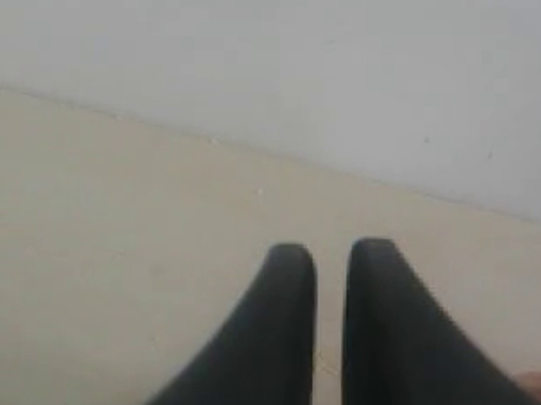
Of point (15,131) and point (331,293), the one farther from the camera is point (15,131).
Of point (459,218) and point (204,300), the one farther from the camera is point (459,218).
Of point (307,156) and point (168,359), the one farther from the camera is point (307,156).
The scene depth at point (520,72) is 65.8 centimeters.
Going straight from point (307,156) to point (204,300) covers 22.1 centimeters.
Point (520,72) lies at a distance from point (168,359) of about 35.5 centimeters.
The distance from point (15,131) to point (459,218) is 34.6 centimeters.
